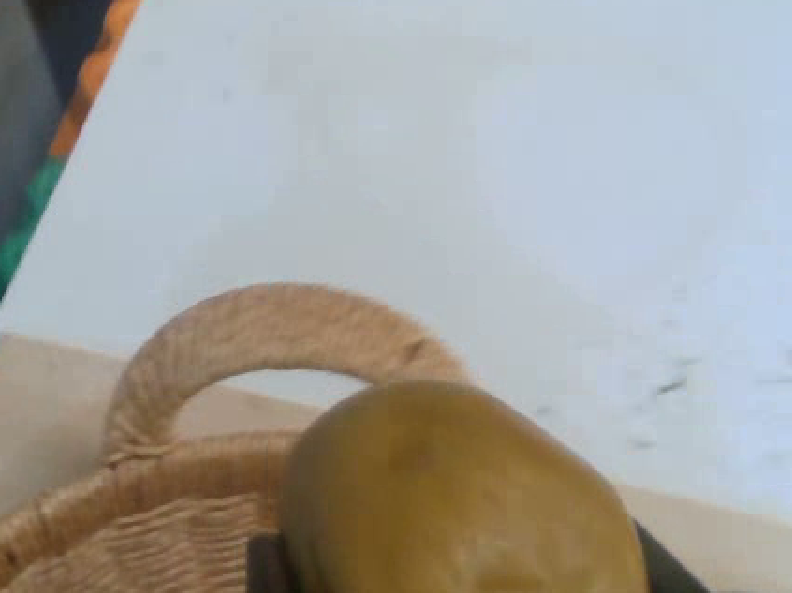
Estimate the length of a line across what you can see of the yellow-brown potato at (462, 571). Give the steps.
Physical size ≈ 4.7 cm
Opposite edges: (302, 585), (641, 556)
Size in pixels = sqrt((641 - 302)^2 + (585 - 556)^2) = 340 px
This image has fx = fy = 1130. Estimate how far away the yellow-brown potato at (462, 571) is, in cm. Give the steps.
Distance = focal length * physical size / size in pixels = 1130 * 4.7 / 340 = 15.6 cm
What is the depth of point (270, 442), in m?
0.330
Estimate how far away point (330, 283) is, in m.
0.441
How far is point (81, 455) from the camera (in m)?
0.398
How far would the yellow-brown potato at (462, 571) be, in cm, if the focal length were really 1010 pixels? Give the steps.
Distance = focal length * physical size / size in pixels = 1010 * 4.7 / 340 = 14.0 cm
